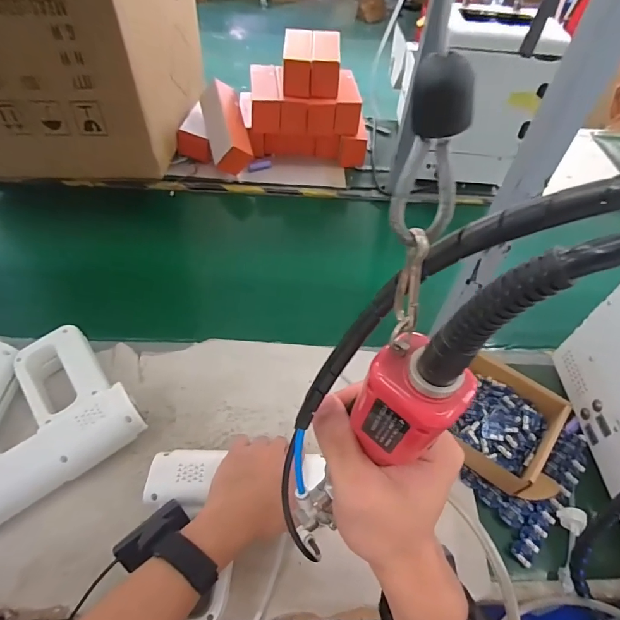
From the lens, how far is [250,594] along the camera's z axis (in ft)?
1.330

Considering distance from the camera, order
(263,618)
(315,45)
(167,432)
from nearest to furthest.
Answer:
(263,618) < (167,432) < (315,45)

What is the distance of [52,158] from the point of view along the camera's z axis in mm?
879

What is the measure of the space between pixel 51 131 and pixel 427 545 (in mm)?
911

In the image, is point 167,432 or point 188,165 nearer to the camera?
point 167,432

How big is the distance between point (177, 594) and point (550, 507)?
0.441 m

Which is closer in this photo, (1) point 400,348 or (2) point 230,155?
(1) point 400,348

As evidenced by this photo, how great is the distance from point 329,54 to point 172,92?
33.7cm

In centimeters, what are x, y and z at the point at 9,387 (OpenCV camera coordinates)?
(-38.7, 10.4, 52.1)

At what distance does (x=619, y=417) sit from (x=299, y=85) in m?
0.819

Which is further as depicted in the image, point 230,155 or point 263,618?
point 230,155

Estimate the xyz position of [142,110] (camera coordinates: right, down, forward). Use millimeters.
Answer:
(-292, -339, 765)

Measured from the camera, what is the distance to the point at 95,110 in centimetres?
76.5

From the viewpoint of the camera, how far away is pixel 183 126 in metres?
0.965

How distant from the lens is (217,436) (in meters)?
0.527

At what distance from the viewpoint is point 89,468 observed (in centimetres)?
47.8

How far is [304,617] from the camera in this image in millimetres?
403

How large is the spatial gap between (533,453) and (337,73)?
31.53 inches

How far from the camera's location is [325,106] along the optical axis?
0.918m

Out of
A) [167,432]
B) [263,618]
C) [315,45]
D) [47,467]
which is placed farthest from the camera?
[315,45]

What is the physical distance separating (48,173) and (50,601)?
823mm

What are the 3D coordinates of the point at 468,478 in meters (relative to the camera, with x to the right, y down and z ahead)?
(0.205, 0.221, 0.500)

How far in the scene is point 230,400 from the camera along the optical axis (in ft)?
1.789
